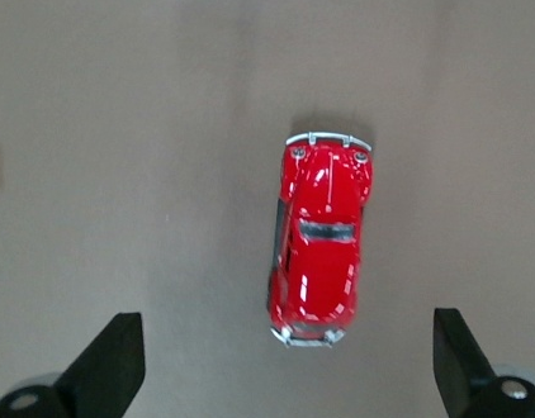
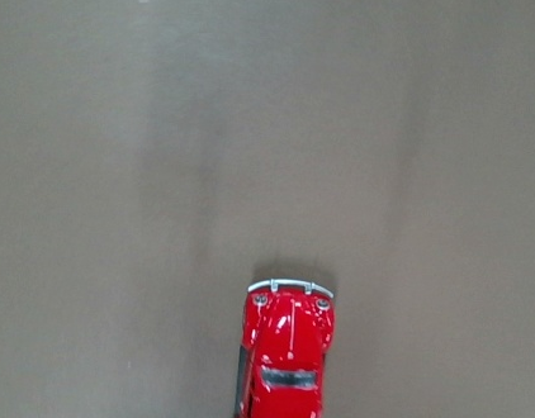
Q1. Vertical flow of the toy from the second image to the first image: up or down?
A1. Up

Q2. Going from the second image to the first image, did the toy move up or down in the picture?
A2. Up

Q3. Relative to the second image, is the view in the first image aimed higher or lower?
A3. Lower

